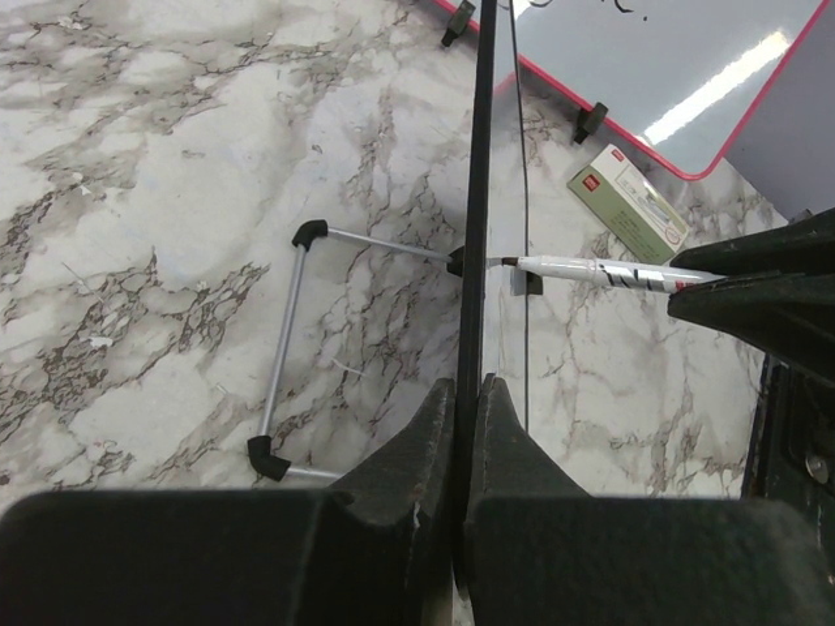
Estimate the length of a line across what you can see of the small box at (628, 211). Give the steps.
Real span ~ 5.6 cm
Endpoints: (611, 229), (654, 187)
Span in pixels = sqrt((654 - 611)**2 + (229 - 187)**2) = 60 px
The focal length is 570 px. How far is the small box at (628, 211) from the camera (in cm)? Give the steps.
Distance from the camera = focal length * real span / span in pixels = 570 * 5.6 / 60 = 53.2 cm
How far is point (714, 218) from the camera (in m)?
0.63
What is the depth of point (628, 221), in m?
0.50
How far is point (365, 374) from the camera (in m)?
0.33
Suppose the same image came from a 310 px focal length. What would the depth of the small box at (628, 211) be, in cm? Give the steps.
Distance from the camera = focal length * real span / span in pixels = 310 * 5.6 / 60 = 28.9 cm
